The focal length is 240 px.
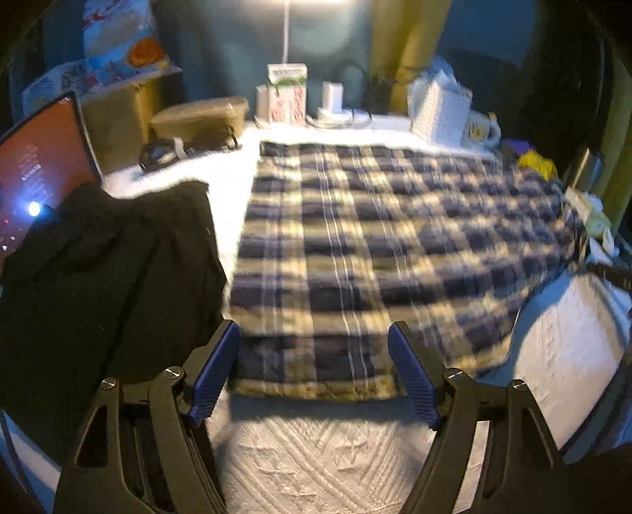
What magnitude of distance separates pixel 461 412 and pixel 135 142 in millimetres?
437

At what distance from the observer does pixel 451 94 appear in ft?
1.026

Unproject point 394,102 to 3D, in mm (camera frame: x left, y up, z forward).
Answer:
(-165, 331, 407)

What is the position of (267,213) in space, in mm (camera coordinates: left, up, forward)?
(40, 41, 200)

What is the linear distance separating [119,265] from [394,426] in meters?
0.211

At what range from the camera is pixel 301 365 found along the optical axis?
0.121 metres

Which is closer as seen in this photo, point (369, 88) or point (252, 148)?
point (252, 148)

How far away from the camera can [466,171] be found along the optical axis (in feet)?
0.876

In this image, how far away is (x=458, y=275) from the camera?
16.0 centimetres

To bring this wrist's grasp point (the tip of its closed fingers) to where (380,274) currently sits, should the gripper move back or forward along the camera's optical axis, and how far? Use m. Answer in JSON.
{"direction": "forward", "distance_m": 0.031}

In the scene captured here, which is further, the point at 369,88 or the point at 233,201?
the point at 369,88

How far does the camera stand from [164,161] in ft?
0.890

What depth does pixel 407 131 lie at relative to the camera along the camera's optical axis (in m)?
0.425

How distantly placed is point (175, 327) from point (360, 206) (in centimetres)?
17.6

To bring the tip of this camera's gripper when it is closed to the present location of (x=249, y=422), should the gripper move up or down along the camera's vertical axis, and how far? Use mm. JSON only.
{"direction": "down", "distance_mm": 49}

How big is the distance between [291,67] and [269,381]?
42.0cm

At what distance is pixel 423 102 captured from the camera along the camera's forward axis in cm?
36.1

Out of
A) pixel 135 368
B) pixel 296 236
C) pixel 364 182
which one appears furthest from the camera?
pixel 364 182

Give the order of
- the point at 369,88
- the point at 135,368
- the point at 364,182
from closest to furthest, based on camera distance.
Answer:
the point at 135,368
the point at 364,182
the point at 369,88

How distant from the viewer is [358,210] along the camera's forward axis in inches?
8.16

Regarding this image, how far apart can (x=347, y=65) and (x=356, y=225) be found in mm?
364

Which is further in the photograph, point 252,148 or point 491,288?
point 252,148

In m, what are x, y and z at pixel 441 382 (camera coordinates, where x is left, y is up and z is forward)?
(-0.043, -0.041, 0.068)

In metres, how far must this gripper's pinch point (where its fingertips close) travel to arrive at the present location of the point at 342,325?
0.017

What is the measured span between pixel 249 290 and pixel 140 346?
80mm

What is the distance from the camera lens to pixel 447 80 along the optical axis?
0.292m

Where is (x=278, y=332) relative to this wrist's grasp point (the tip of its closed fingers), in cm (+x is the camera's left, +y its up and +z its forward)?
(2.1, -0.5, 0.1)
